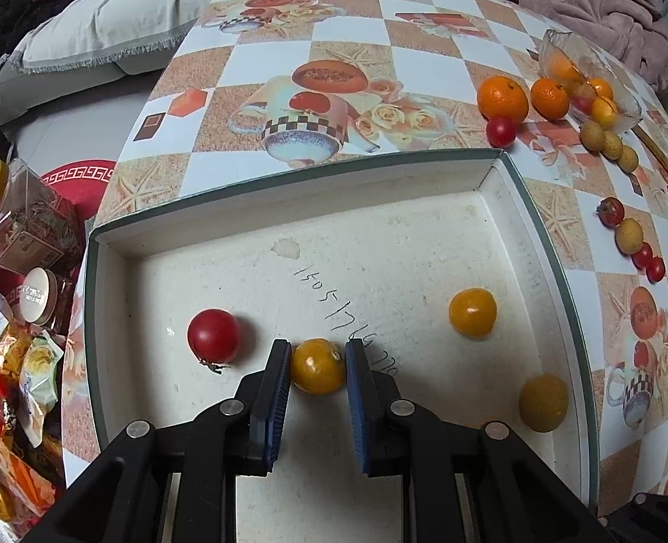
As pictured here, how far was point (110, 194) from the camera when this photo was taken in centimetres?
15.7

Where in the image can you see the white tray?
(487, 167)

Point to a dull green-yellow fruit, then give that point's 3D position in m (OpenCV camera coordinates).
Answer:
(543, 403), at (0.096, 0.060, 0.108)

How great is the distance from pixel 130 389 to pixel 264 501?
0.263ft

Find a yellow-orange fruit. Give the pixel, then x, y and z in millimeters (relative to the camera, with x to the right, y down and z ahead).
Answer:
[319, 365], at (-5, 34, 108)

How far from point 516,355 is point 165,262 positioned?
184 millimetres

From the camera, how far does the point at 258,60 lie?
0.195 metres

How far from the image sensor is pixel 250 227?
0.474ft

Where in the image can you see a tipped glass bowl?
(618, 96)

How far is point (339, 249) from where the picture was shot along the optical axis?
14.5 cm

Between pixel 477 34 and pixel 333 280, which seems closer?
pixel 333 280

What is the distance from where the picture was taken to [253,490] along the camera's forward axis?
108 mm

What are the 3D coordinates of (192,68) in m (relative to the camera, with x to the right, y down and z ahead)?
(-0.114, -0.166, 0.194)

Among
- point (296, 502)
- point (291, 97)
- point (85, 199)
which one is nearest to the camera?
point (296, 502)

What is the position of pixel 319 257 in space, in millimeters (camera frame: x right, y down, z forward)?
(-7, -6, 144)

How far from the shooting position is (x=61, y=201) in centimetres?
32.0

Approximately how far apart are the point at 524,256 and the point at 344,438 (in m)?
0.123

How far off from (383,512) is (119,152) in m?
1.179

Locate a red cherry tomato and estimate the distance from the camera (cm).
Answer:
(214, 335), 11.0 cm

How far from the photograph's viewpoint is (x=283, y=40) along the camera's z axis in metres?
0.205

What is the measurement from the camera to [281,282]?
0.456ft

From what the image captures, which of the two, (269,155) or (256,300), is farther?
(269,155)
